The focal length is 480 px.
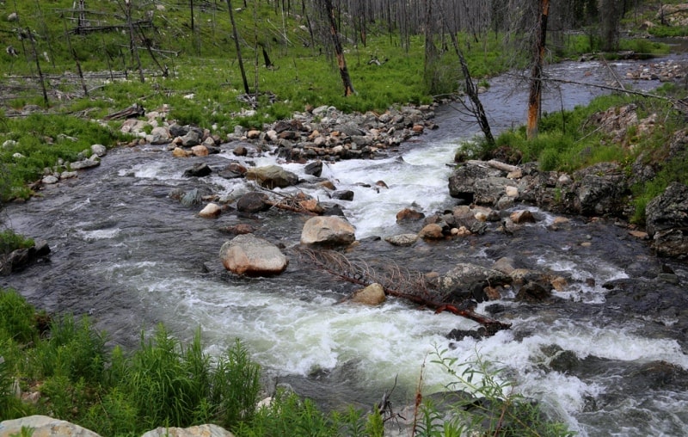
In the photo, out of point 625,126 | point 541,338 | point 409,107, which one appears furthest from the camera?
point 409,107

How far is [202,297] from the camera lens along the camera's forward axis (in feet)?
26.0

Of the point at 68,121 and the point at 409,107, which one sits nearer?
the point at 68,121

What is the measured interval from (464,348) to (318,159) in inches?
439

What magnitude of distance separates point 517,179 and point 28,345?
11455mm

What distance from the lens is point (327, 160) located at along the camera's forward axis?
16.5 meters

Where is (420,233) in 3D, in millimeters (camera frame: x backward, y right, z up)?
(-10297, 1648, -326)

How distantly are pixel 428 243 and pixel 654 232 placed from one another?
4203mm

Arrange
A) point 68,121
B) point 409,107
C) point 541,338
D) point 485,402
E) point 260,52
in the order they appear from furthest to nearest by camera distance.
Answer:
point 260,52 → point 409,107 → point 68,121 → point 541,338 → point 485,402

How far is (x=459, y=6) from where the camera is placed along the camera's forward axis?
78.6 m

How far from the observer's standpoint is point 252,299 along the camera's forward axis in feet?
25.8

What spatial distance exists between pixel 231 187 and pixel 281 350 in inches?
315

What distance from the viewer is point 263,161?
16.0 m

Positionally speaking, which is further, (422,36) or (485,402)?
(422,36)

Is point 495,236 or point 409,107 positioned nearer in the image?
point 495,236

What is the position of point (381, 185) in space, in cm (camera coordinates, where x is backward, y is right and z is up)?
(-1366, 107, 95)

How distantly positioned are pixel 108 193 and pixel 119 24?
34771 millimetres

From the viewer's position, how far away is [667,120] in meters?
10.3

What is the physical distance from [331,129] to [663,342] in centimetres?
1486

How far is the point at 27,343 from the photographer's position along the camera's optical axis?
608cm

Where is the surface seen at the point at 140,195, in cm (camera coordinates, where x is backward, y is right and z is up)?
(-1314, -562, 63)

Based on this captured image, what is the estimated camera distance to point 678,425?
4793 millimetres

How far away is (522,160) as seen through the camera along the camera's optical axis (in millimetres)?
14109
